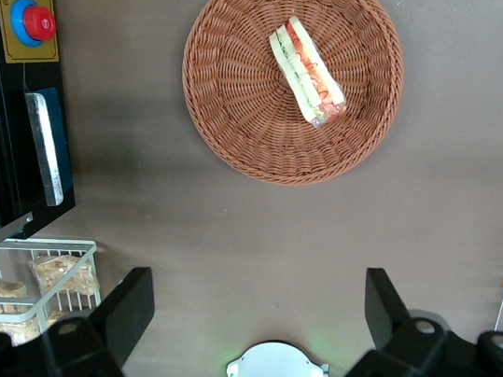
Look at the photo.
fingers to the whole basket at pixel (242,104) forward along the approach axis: 0.391 meters
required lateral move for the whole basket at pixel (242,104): left
